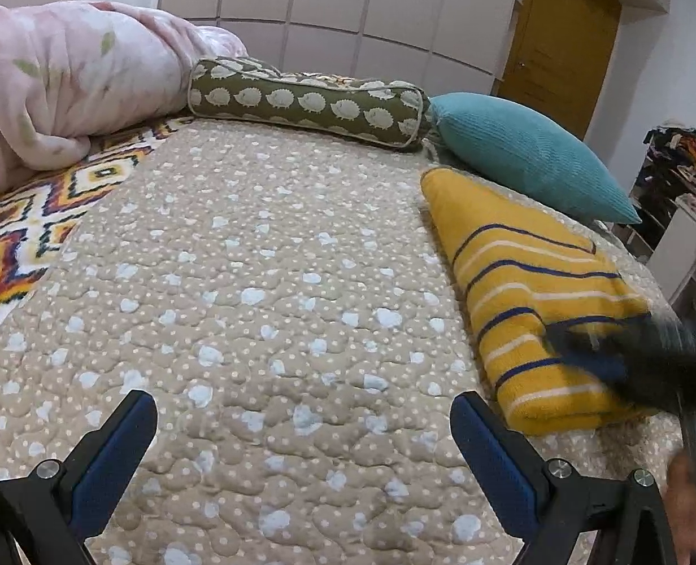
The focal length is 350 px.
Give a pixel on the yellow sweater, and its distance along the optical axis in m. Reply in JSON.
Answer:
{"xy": [527, 281], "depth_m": 0.228}

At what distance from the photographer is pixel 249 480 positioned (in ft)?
0.448

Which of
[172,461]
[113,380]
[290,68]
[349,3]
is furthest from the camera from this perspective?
[290,68]

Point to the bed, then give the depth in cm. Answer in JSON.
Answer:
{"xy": [262, 309], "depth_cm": 22.4}

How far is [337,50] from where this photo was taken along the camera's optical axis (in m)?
1.750

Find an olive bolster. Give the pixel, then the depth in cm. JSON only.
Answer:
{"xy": [307, 100], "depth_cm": 49.0}

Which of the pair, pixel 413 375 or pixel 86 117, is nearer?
pixel 413 375

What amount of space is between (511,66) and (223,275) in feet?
10.254

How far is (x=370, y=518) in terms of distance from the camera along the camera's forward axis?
135mm

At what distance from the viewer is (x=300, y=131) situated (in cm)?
53.5

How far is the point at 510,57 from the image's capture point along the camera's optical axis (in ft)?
7.340

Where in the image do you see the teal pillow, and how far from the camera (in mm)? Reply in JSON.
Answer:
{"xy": [527, 154], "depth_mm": 478}

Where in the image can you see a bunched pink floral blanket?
[2,83]

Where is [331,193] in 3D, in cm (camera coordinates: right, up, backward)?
(-1.7, 10.0, -38.1)

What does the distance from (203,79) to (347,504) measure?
60.3 centimetres

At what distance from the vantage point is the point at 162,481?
0.400 ft

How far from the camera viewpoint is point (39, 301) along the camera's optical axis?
0.554 feet

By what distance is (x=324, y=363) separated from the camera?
200mm

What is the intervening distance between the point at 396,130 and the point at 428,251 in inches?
10.72

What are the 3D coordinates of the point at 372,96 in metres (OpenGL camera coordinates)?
(0.045, 0.288, -0.485)

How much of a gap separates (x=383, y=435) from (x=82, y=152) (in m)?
0.496

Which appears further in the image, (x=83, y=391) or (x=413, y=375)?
(x=413, y=375)
